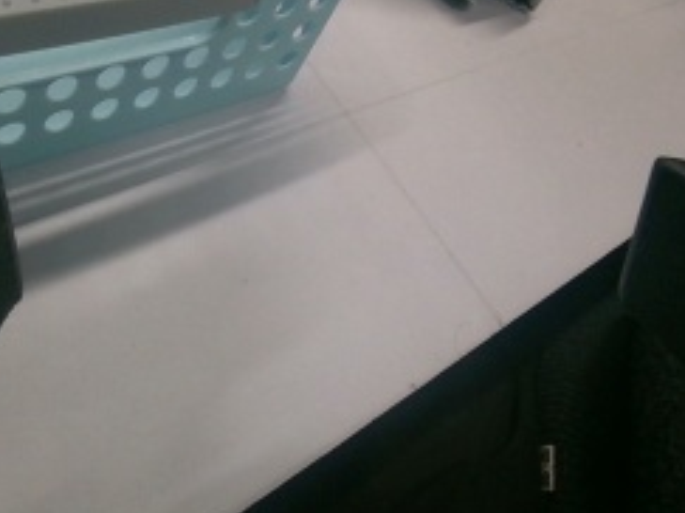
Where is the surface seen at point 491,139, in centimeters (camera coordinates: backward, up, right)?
(-29.2, 5.5, 6.9)

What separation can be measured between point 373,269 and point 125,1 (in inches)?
5.10

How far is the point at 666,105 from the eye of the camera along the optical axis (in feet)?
1.22

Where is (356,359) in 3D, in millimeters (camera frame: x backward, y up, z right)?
(-208, -34, 4)

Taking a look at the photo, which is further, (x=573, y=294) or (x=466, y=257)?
(x=573, y=294)

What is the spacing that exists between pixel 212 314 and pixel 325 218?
0.06 metres

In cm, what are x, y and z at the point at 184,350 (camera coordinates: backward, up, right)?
(-18.4, -2.9, -4.8)

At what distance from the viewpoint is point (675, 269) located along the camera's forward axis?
0.09 m

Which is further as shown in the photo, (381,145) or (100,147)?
(381,145)

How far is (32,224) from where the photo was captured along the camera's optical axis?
0.599 ft

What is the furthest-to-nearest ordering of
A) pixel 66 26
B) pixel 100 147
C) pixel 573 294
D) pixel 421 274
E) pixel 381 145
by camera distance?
pixel 573 294 → pixel 381 145 → pixel 421 274 → pixel 100 147 → pixel 66 26

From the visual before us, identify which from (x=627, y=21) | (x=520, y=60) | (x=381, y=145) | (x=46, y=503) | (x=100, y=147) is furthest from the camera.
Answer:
(x=627, y=21)

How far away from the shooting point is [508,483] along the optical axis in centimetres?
28.0

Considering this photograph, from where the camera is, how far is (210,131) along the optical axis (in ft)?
0.75

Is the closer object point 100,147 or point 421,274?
point 100,147

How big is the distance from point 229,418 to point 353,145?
12.6 cm

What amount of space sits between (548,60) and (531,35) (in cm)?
1.9

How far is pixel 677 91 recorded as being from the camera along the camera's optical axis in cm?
38.4

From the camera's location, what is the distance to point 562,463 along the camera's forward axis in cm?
29.1

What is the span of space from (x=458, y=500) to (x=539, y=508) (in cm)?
4.4

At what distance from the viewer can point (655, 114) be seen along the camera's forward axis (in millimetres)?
361

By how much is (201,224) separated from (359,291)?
0.199 ft

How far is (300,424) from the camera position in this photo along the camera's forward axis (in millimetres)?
189
